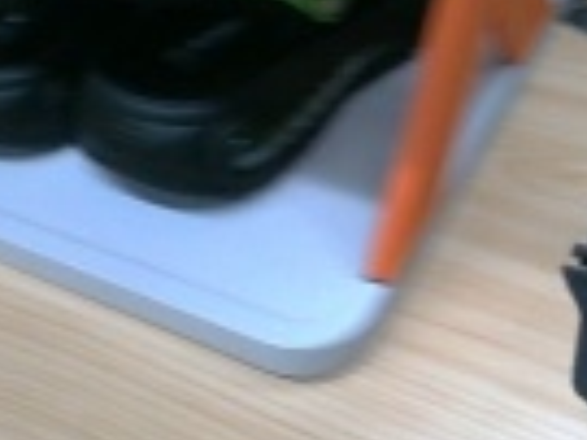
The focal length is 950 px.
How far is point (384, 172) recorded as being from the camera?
29.7cm

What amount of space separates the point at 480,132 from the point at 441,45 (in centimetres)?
6.3

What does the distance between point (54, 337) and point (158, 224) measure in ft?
0.15

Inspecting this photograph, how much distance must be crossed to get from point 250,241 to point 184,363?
0.04m

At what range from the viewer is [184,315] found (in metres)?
0.26

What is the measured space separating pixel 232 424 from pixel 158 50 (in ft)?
0.40

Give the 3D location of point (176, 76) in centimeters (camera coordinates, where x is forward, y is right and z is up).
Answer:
(28.9, -3.7, 4.4)

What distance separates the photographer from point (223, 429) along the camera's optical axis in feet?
0.82

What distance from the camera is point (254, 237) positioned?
11.06 inches

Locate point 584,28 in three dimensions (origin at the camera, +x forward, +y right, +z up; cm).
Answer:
(36.1, 10.5, 7.1)

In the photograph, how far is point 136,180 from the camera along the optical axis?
0.29m

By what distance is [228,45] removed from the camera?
0.990ft

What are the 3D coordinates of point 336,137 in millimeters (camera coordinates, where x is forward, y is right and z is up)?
(311, 13, 27)

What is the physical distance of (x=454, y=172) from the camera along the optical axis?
0.31m

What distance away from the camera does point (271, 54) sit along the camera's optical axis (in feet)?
0.99

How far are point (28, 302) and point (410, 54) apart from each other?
0.16 meters

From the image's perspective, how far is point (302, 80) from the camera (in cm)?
30.5
